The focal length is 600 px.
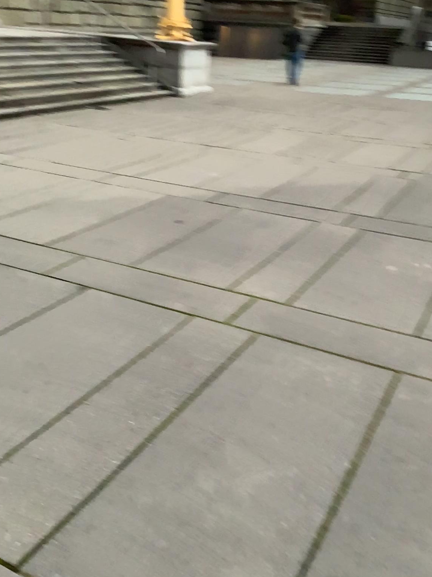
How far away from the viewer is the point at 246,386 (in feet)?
8.81

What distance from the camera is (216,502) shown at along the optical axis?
205 cm

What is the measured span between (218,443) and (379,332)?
1.27m

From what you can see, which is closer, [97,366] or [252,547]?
[252,547]

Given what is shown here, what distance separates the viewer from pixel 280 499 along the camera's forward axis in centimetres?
206

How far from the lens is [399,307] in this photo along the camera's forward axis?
11.4ft

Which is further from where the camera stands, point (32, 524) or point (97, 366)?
point (97, 366)

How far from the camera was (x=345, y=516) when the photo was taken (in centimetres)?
200

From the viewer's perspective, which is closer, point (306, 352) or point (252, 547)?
point (252, 547)

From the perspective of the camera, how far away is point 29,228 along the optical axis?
4518 mm

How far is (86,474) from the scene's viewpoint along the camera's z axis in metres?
2.14

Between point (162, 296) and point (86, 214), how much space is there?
1670mm

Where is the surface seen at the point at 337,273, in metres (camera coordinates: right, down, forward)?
(0.80, -0.10, 3.91)

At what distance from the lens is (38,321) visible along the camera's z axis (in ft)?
10.5

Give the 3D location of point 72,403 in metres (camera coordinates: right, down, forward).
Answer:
(-0.60, 0.48, 2.53)

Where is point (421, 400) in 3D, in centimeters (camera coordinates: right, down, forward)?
(90, 49, 262)

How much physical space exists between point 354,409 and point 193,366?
76 cm

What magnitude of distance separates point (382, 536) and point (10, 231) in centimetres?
347

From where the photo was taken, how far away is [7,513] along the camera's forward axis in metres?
1.97

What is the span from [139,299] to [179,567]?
6.14 feet

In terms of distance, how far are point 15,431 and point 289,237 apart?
2.72 meters
